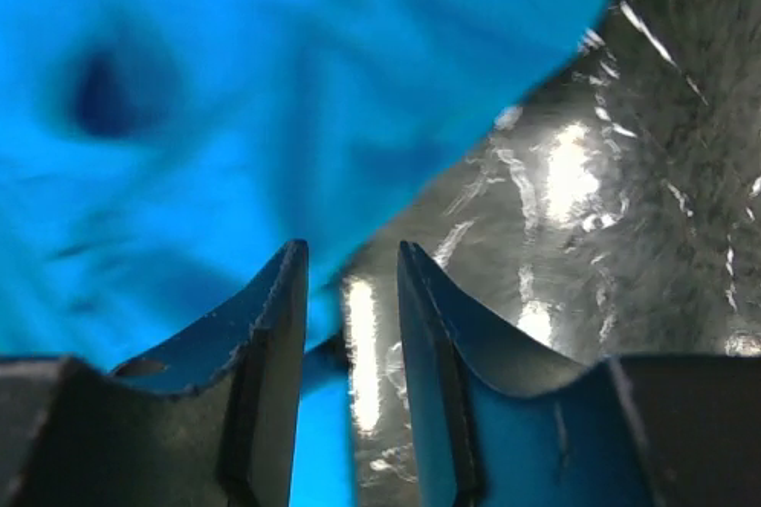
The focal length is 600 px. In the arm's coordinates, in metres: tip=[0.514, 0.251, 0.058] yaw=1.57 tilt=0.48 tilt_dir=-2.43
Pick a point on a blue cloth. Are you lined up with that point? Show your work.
Blue cloth: pixel (179, 37)
Where the gripper would land: (391, 181)
Gap right in the picture ≈ -0.063 m
Gap up in the picture ≈ 0.041 m
Picture right, in the arm's axes = (cos(yaw), sin(yaw)) = (cos(1.57), sin(1.57)) = (0.001, 1.000)
Picture up, in the arm's axes = (-sin(yaw), cos(yaw)) = (-1.000, 0.001)
Move = gap right × picture right + gap up × picture up = -0.063 × (0.001, 1.000) + 0.041 × (-1.000, 0.001) = (-0.041, -0.063) m
Target = tip + move = (0.514, 0.251) + (-0.041, -0.063) = (0.473, 0.188) m
Length of the move = √((-0.041)² + (-0.063)²) = 0.075 m
Lined up (within 0.02 m)? 0.075 ≥ 0.02, so no
